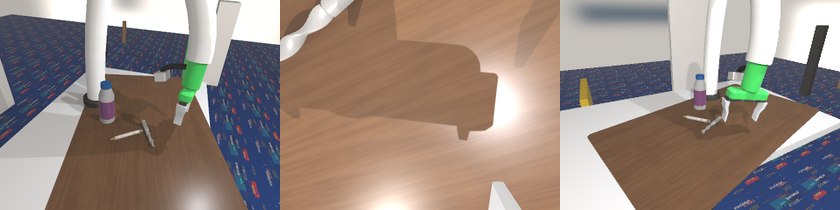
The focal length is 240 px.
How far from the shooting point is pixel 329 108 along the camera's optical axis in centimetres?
15.4

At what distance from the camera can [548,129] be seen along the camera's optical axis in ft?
0.468

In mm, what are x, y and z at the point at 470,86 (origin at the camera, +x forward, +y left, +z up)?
(140, -28, 11)

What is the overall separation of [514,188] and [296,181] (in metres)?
0.150

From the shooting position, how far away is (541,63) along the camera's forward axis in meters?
0.132

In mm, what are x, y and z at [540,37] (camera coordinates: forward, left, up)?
(128, -62, 35)

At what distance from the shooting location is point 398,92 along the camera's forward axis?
0.477ft

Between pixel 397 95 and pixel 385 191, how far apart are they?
0.229ft

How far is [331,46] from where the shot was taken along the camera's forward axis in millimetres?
141

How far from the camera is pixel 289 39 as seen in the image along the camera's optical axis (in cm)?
13.2

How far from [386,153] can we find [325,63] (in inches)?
2.72

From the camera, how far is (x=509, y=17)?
126 mm

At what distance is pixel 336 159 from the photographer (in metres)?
0.166

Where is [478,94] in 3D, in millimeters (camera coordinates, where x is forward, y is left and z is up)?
(141, -33, 6)

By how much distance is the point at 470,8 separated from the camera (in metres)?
0.126
